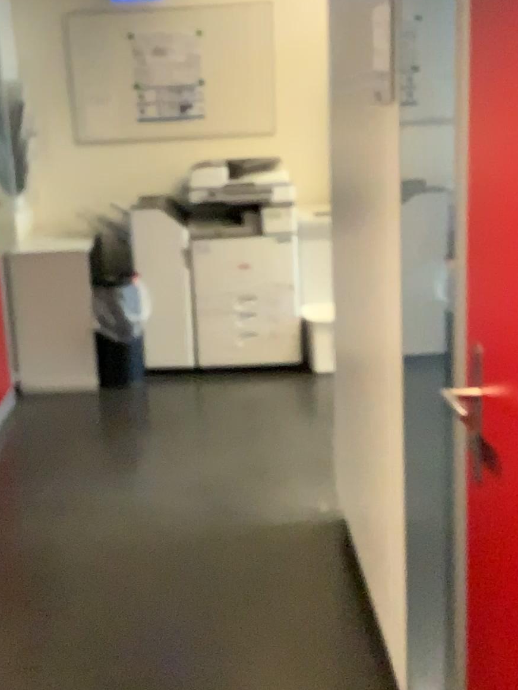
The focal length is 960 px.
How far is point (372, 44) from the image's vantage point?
7.92 ft

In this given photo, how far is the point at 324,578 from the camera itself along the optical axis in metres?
3.11

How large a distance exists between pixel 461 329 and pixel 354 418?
4.39ft

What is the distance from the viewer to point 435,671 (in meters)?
2.26

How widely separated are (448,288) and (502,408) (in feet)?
1.51

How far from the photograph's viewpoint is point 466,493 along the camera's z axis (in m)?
1.56

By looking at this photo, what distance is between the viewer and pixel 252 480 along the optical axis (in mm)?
3877

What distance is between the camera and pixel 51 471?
4014mm

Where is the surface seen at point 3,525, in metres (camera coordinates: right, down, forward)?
(-0.95, 0.66, 3.53)

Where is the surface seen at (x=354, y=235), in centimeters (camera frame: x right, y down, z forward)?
(27, -31, 273)

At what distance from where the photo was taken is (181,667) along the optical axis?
2649 millimetres

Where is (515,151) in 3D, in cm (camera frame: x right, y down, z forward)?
(33, -25, 126)

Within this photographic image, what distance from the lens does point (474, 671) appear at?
154 centimetres

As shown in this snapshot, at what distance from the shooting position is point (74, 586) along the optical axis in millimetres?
3069
